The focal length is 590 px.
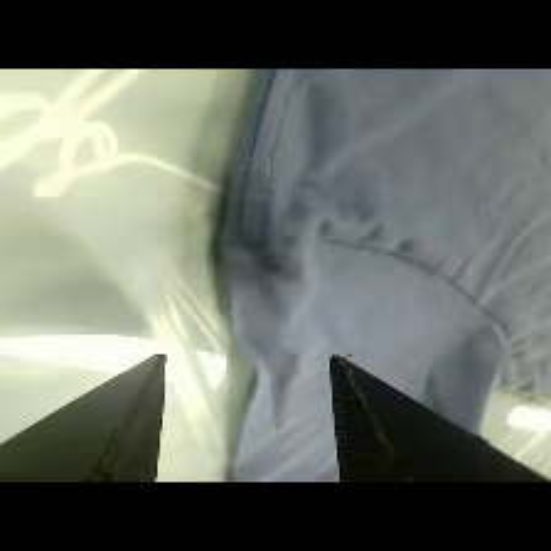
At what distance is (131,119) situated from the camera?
5.42 inches

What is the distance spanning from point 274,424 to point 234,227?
0.102 m

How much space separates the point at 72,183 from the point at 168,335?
0.062 m

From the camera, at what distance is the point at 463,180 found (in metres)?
0.226

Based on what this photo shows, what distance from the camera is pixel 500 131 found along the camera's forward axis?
0.222m

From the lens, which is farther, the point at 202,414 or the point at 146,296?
the point at 202,414

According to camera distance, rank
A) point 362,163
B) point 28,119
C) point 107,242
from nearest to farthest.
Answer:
point 28,119 < point 107,242 < point 362,163

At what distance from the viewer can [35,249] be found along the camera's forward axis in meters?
0.143

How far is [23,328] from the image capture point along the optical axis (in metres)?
0.153

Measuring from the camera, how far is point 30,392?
0.543ft

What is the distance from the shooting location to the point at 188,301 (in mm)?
179

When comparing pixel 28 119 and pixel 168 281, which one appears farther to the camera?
pixel 168 281

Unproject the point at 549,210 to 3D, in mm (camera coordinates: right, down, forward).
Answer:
(137, -35, 276)

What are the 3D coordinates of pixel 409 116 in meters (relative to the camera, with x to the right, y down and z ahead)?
(0.049, -0.054, 0.190)

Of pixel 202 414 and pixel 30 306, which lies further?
pixel 202 414

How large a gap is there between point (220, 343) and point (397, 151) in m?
0.087

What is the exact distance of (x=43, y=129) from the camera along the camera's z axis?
0.419 ft

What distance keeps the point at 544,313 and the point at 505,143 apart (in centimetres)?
14.5

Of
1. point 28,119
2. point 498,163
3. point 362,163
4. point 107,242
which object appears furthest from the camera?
point 498,163

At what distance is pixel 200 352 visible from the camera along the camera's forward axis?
195 mm

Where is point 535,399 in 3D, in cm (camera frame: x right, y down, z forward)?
(19.1, 7.9, 40.6)

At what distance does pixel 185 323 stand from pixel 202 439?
0.196ft
